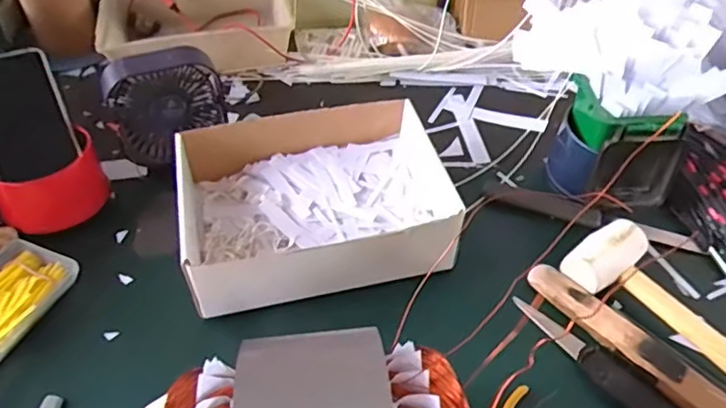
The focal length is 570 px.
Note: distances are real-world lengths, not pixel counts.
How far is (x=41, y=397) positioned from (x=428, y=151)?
0.415 m

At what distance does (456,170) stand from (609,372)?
270 mm

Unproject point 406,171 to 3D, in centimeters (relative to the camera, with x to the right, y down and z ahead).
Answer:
(4.6, -3.4, 60.1)

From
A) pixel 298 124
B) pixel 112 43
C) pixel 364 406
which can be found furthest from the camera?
pixel 112 43

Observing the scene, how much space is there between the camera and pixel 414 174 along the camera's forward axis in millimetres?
598

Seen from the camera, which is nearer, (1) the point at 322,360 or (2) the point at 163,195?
(1) the point at 322,360

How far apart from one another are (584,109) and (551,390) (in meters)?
0.275

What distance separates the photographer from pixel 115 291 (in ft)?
1.765

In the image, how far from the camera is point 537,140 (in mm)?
681

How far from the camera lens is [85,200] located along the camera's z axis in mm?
598

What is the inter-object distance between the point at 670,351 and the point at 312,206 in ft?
1.117

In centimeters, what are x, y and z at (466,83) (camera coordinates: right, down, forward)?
(13.9, -16.2, 76.2)

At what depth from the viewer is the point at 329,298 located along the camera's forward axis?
52.8 cm

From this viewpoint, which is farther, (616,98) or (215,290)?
(616,98)

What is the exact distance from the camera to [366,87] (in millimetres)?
769

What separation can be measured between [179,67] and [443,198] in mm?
323

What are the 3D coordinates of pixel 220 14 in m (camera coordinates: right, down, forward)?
(-0.207, -0.275, 0.825)

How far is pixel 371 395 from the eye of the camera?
0.261 meters

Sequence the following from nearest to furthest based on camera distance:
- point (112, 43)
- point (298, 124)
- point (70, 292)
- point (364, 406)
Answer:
point (364, 406) < point (70, 292) < point (298, 124) < point (112, 43)

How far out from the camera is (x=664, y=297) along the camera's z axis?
516mm

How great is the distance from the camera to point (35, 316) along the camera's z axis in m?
0.501

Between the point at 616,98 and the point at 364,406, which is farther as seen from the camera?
the point at 616,98

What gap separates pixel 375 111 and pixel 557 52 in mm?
198
